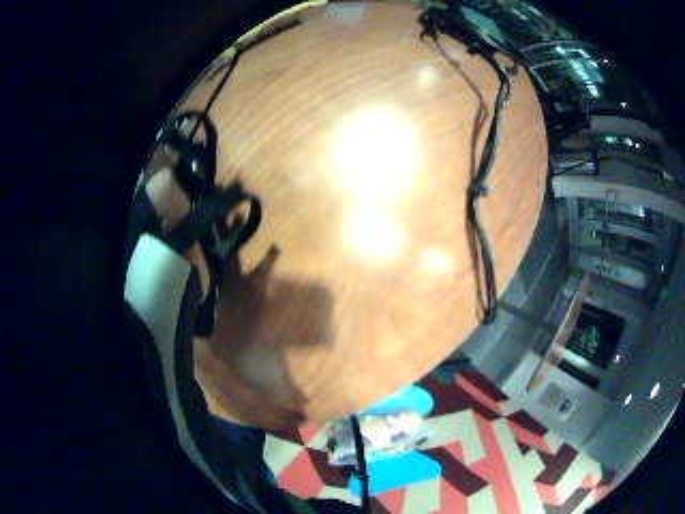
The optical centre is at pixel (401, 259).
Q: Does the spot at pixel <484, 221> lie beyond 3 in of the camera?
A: yes
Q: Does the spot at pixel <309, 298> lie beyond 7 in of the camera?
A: no
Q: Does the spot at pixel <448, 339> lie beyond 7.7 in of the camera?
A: no
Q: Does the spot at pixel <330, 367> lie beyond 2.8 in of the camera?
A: yes
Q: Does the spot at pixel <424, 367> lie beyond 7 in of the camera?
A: no
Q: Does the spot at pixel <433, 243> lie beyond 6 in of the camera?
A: no
